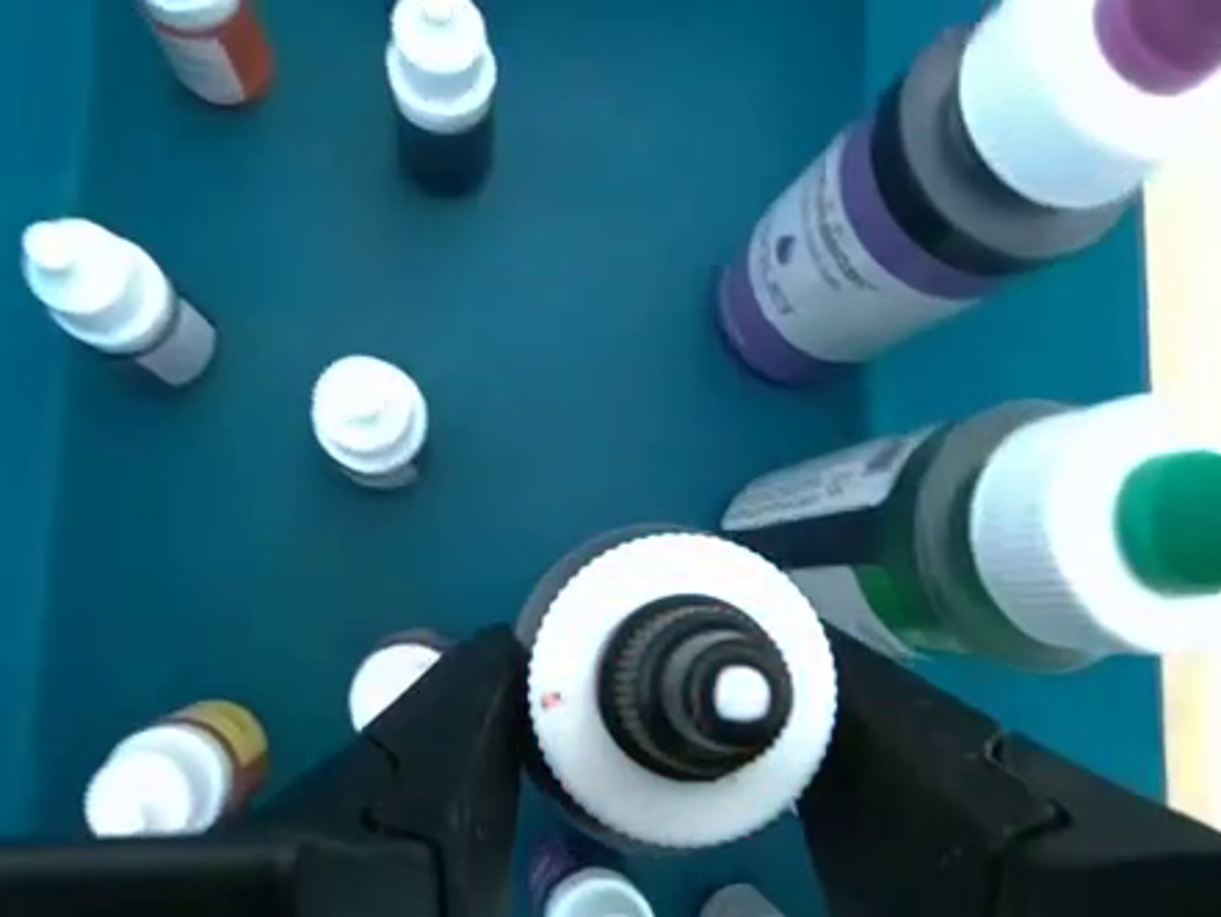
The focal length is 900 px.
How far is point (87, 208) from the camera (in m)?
0.173
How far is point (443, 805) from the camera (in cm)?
6.2
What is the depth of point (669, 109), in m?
0.193
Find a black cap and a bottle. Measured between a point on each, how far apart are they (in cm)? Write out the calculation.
Black cap: at (686, 647), depth ≈ 7.0 cm
Bottle: at (98, 280), depth ≈ 13.1 cm
Offset across the image ≈ 9.0 cm
Depth offset = 13.1 - 7.0 = 6.1 cm
Distance = sqrt(offset across the image^2 + depth offset^2) = sqrt(9.0^2 + 6.1^2) = 10.9 cm
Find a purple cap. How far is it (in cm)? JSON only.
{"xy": [1172, 40], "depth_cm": 8.9}
